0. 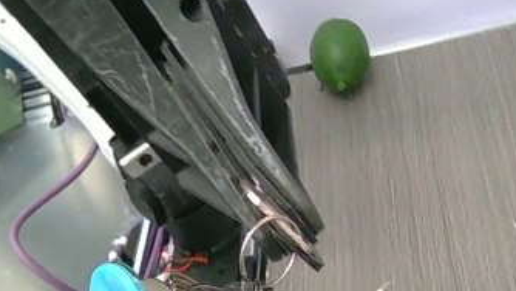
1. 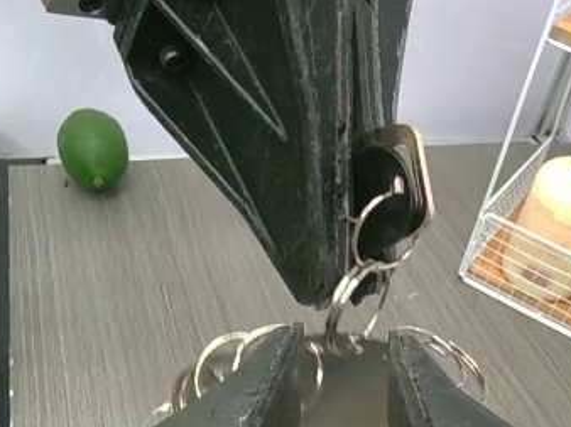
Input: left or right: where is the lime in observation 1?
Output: Left
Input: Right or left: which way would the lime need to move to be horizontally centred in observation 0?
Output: Left
